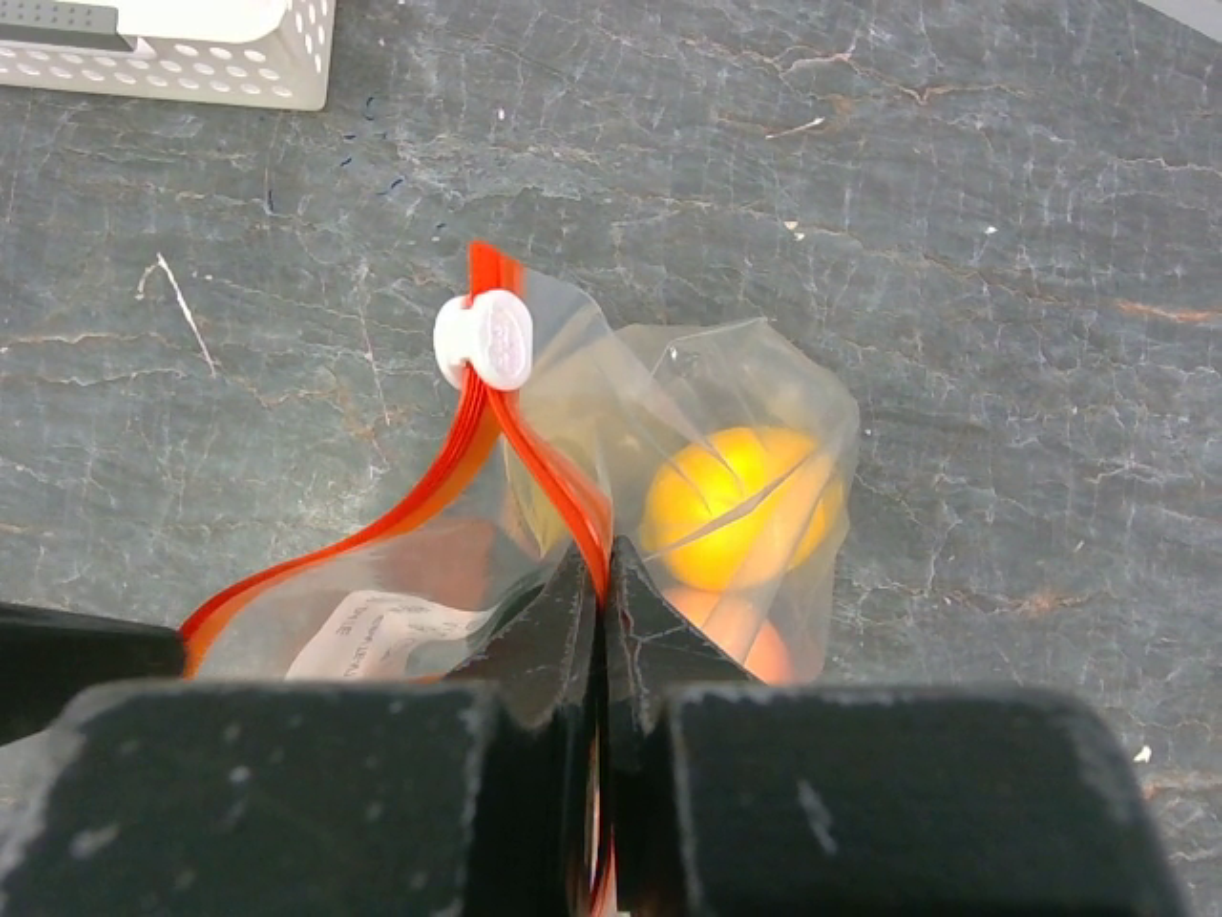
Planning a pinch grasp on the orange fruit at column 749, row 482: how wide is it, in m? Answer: about 0.074 meters
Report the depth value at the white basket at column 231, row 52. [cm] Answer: about 32.2 centimeters
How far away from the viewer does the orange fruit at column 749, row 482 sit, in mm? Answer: about 366 millimeters
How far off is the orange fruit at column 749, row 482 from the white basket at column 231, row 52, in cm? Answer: about 30.3 centimeters
